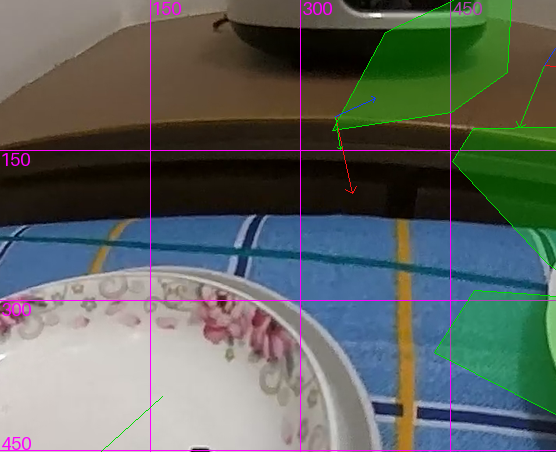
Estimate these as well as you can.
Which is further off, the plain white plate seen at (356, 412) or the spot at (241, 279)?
The spot at (241, 279).
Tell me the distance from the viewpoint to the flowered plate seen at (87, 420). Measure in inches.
6 inches.
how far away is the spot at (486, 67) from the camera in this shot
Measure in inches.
14 inches.
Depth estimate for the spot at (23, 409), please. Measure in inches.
6 inches.
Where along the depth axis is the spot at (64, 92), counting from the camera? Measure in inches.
16 inches.
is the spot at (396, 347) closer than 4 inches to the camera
No.
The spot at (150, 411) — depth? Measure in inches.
6 inches.
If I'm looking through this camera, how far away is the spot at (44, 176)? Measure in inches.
13 inches.
